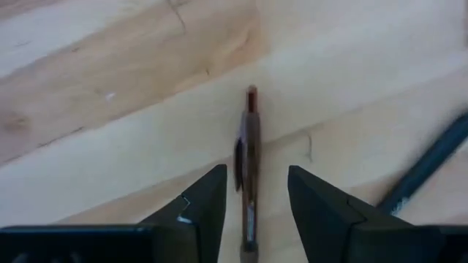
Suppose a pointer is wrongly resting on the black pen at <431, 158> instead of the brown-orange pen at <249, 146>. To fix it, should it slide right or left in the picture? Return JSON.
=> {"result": "left"}
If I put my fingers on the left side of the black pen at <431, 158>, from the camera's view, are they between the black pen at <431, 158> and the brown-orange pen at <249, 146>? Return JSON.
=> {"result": "yes"}
